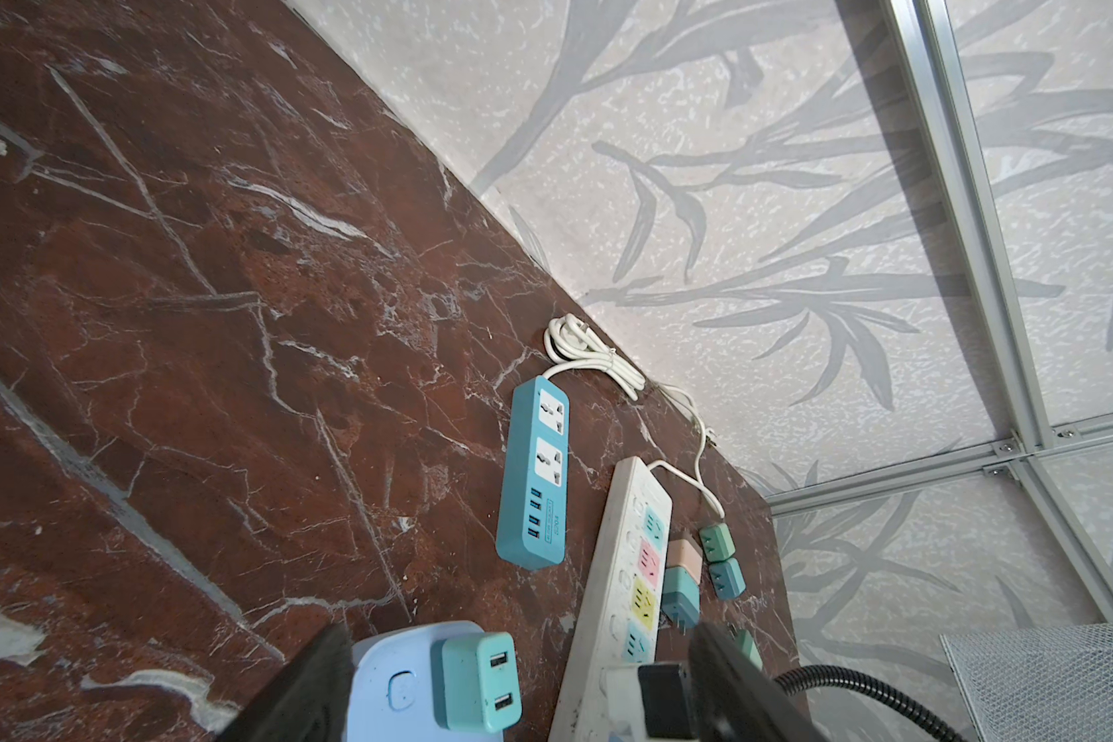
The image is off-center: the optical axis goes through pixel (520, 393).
Report x, y, z in m for the teal plug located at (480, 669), relative to the camera, with axes x right, y down, z forward. -> (-0.021, 0.132, 0.230)
Output the position of the teal power strip relative to the camera: x, y, z in m, axes x right, y down, z forward. -> (0.007, 0.096, 0.351)
